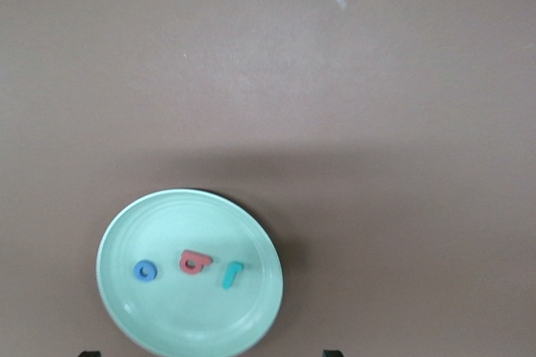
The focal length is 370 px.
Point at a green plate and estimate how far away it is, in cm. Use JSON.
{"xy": [205, 317], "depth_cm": 42.5}
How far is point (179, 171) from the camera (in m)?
0.39
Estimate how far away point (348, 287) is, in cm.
40.1
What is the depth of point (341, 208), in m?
0.38
